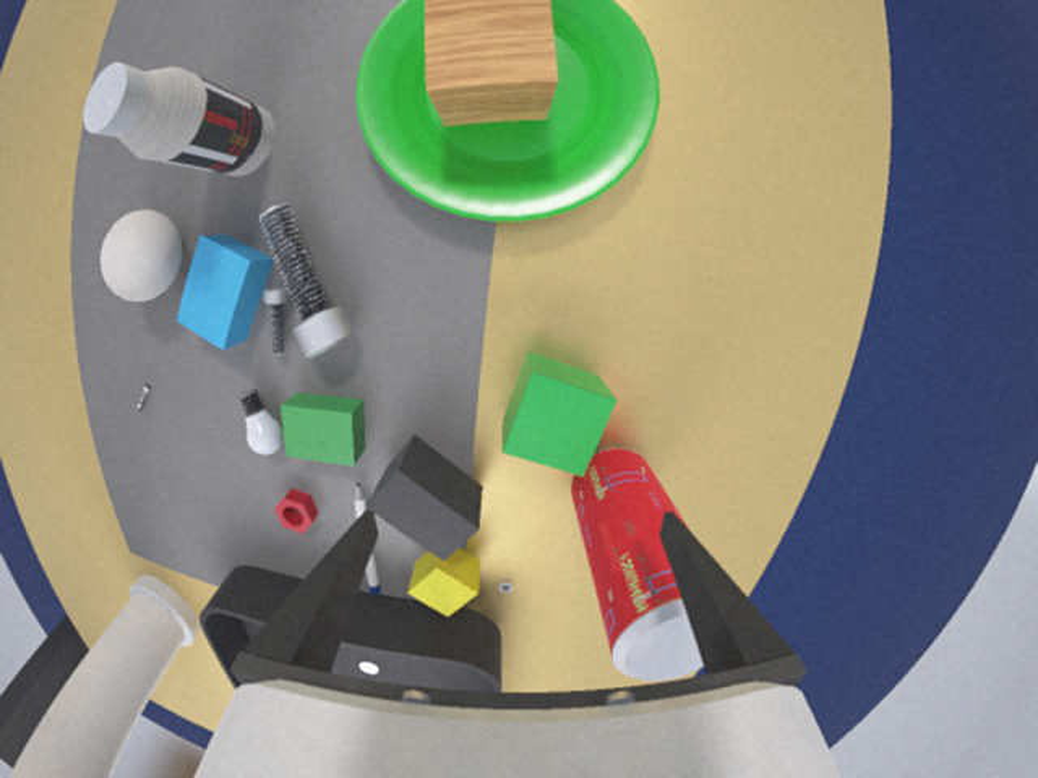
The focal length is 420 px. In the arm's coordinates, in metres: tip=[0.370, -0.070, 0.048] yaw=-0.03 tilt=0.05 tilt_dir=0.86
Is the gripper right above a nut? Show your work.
Nut: pixel (505, 582)
Going straight down, the gripper lands at: (514, 423)
Gap right in the picture ≈ -0.006 m
Gap up in the picture ≈ -0.140 m
Picture right, in the arm's axes = (cos(yaw), sin(yaw)) = (cos(-0.03), sin(-0.03)) = (1.000, -0.030)
Picture up, in the arm's axes = (-sin(yaw), cos(yaw)) = (0.030, 1.000)
Move = gap right * picture right + gap up * picture up = -0.006 * (1.000, -0.030) + (-0.140) * (0.030, 1.000) = (-0.010, -0.140) m
New position = tip + move = (0.370, -0.070) + (-0.010, -0.140) = (0.360, -0.210) m
Length of the move = sqrt((-0.010)^2 + (-0.140)^2) = 0.140 m
Lined up (within 0.02 m)? 0.140 >= 0.02, so no
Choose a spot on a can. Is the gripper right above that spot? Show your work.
Can: pixel (633, 566)
Going straight down, the gripper lands at: (514, 423)
Gap right in the picture ≈ 0.046 m
Gap up in the picture ≈ -0.038 m
Picture right, in the arm's axes = (cos(yaw), sin(yaw)) = (cos(-0.03), sin(-0.03)) = (1.000, -0.030)
Picture up, in the arm's axes = (-sin(yaw), cos(yaw)) = (0.030, 1.000)
Move = gap right * picture right + gap up * picture up = 0.046 * (1.000, -0.030) + (-0.038) * (0.030, 1.000) = (0.045, -0.039) m
New position = tip + move = (0.370, -0.070) + (0.045, -0.039) = (0.415, -0.109) m
Length of the move = sqrt(0.045^2 + (-0.039)^2) = 0.060 m
Lined up (within 0.02 m)? 0.060 >= 0.02, so no
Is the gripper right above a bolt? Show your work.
Bolt: pixel (304, 284)
Going straight down, the gripper lands at: (514, 423)
Gap right in the picture ≈ -0.108 m
Gap up in the picture ≈ 0.069 m
Picture right, in the arm's axes = (cos(yaw), sin(yaw)) = (cos(-0.03), sin(-0.03)) = (1.000, -0.030)
Picture up, in the arm's axes = (-sin(yaw), cos(yaw)) = (0.030, 1.000)
Move = gap right * picture right + gap up * picture up = -0.108 * (1.000, -0.030) + 0.069 * (0.030, 1.000) = (-0.106, 0.072) m
New position = tip + move = (0.370, -0.070) + (-0.106, 0.072) = (0.264, 0.002) m
Length of the move = sqrt((-0.106)^2 + 0.072^2) = 0.128 m
Lined up (within 0.02 m)? 0.128 >= 0.02, so no
